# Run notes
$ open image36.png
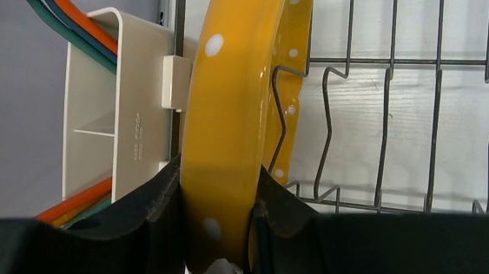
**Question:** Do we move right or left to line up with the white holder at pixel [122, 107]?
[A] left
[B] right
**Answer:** [A]

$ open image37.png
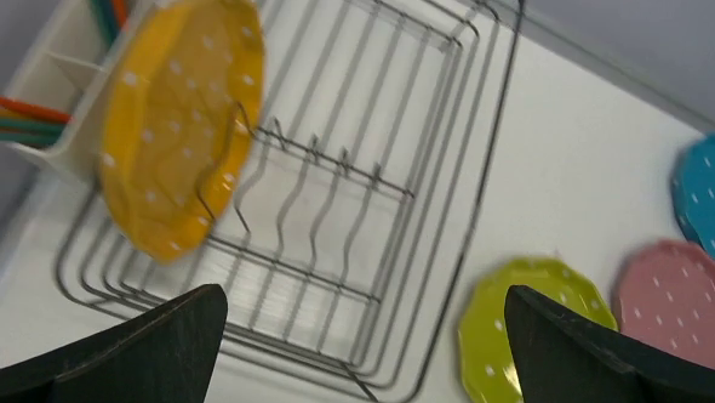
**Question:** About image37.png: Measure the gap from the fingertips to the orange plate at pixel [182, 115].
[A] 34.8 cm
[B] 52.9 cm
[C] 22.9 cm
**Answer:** [C]

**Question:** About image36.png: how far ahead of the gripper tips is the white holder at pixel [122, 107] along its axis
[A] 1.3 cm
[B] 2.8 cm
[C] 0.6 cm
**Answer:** [B]

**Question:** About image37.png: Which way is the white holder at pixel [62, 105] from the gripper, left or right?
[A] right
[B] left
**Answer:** [B]

